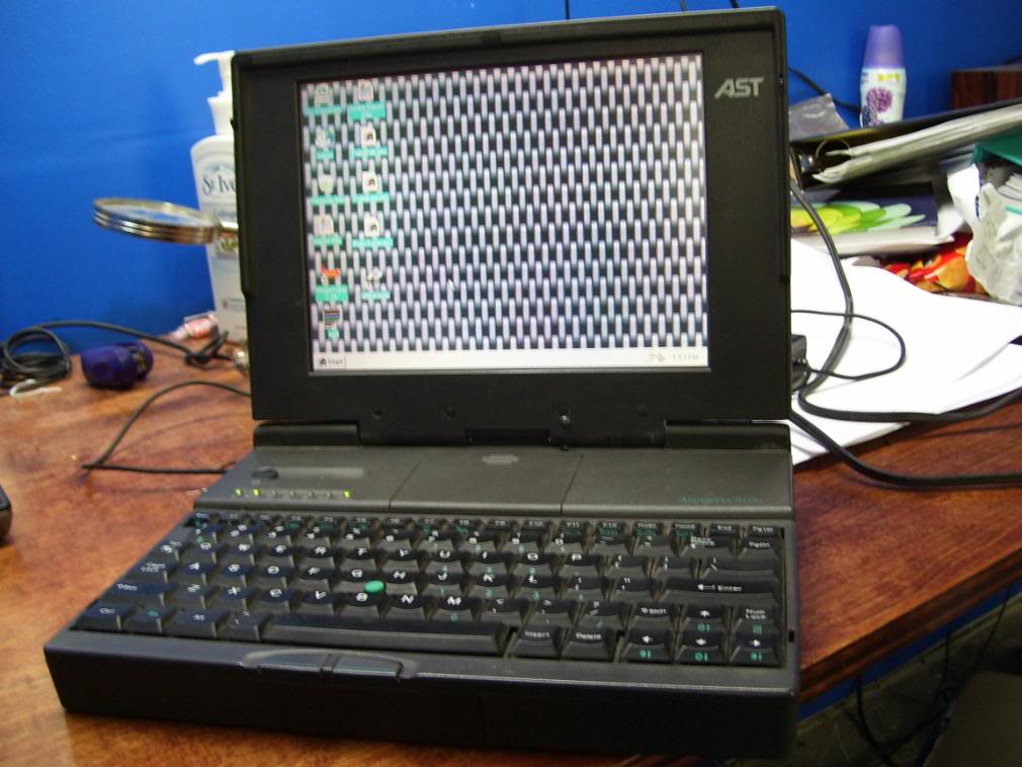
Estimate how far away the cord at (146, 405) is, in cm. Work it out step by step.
Edge pixels: (81, 466), (229, 466)
Physical size ≈ 10.0 cm
Size in the image = 229 − 81 = 148 px
Focal length ≈ 1060 px
Depth = focal length × physical size / size in the image = 1060 × 10.0 / 148 = 71.6 cm
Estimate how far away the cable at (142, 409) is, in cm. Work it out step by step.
Edge pixels: (81, 464), (228, 468)
Physical size ≈ 9.9 cm
Size in the image = √((228 − 81)² + (468 − 464)²) = 147 px
Depth = focal length × physical size / size in the image = 1060 × 9.9 / 147 = 71.4 cm
